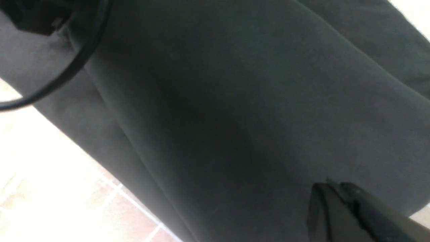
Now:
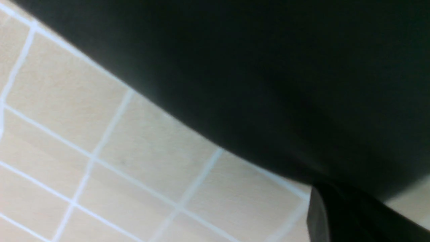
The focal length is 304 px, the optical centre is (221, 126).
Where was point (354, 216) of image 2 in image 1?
on the gripper
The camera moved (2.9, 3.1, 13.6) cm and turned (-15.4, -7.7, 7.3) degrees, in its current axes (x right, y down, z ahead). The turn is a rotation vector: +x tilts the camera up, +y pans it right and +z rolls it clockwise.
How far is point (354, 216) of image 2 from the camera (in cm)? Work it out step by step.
In image 1: it moves with the camera, so can't triangulate
Depth ≈ 9.1 cm
